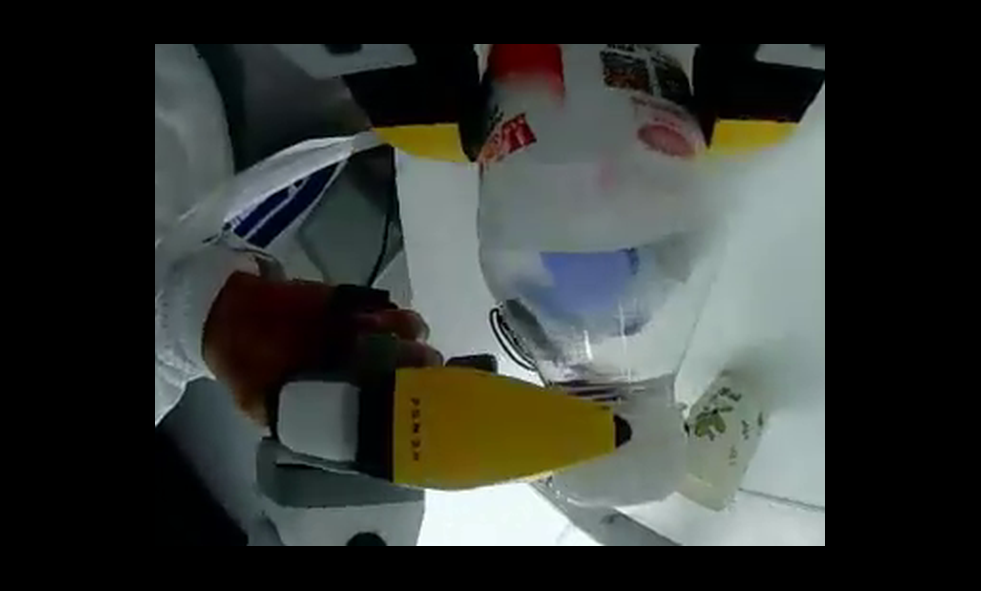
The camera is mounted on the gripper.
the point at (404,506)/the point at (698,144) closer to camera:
The point at (698,144)
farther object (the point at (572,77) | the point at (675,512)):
The point at (675,512)
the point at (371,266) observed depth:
125.6 cm
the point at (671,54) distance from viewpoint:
8.9 cm
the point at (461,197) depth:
39.2 cm
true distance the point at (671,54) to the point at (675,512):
87.1 cm
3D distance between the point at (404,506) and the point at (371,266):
116.1 cm
